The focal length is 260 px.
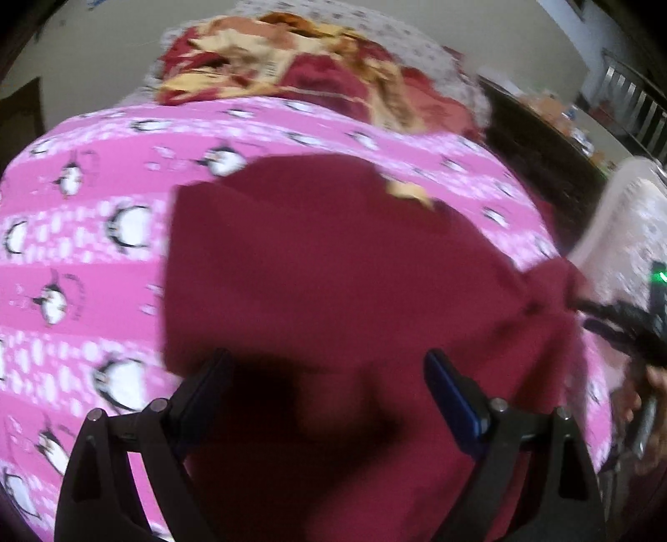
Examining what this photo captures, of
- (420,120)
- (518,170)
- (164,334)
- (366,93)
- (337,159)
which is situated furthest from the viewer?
(518,170)

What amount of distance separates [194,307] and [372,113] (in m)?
0.691

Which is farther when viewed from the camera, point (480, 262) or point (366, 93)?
point (366, 93)

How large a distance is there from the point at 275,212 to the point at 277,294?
0.073 m

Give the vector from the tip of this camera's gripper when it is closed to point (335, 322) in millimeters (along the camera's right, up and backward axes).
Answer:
(5, 5, -47)

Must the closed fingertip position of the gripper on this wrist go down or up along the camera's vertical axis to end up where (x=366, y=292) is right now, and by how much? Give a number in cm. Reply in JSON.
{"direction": "up", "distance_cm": 2.5}

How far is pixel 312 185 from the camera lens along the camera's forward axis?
0.215 m

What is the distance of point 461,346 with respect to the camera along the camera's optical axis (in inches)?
7.68

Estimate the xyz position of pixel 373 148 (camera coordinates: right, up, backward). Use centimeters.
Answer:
(6.7, 19.9, -34.8)

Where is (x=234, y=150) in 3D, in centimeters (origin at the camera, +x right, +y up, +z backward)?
(-9.4, 12.7, -21.8)

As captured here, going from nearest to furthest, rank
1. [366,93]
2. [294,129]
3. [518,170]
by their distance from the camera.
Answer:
[294,129]
[366,93]
[518,170]

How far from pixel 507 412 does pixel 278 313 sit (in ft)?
0.477

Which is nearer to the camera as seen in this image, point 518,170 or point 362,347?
point 362,347

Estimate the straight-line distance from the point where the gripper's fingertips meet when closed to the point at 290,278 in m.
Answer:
0.071

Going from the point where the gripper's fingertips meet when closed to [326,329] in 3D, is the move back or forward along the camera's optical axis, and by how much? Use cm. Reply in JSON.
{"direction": "forward", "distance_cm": 4.4}

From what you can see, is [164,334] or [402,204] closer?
[164,334]

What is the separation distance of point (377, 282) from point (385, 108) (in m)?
0.659

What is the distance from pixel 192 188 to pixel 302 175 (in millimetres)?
100

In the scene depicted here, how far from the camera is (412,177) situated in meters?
0.304

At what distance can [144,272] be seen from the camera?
180 millimetres

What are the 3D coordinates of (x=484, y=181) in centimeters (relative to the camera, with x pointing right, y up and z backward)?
(28.2, 17.9, -38.0)

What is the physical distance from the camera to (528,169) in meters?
0.813

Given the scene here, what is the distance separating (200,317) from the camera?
0.511 feet

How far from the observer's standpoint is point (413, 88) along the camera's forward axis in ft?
2.182

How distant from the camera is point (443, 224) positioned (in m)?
0.258

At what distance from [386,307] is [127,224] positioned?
0.244 metres

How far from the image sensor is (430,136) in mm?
459
